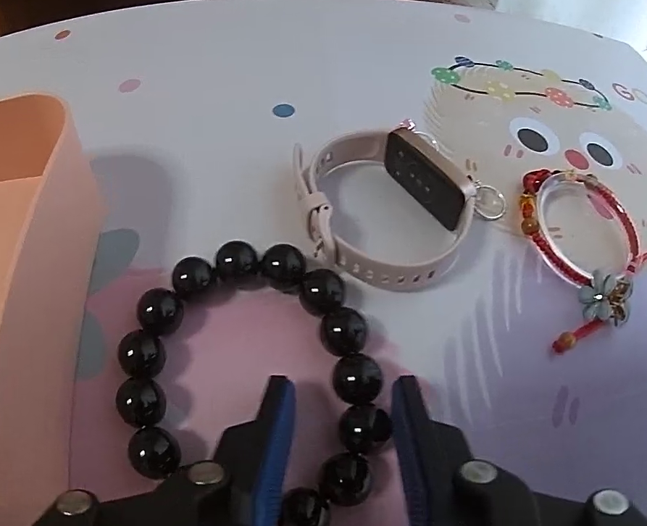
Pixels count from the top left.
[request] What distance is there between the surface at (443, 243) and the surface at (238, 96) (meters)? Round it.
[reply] ~0.12 m
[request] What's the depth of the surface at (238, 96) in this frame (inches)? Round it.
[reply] Approximately 8 in.
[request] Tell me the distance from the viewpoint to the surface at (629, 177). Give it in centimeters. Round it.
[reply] Depth: 20 cm.
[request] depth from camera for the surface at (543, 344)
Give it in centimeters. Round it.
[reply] About 15 cm.
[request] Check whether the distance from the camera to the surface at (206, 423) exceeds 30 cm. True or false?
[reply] False.
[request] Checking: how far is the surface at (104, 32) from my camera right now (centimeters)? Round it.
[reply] 25 cm, roughly.
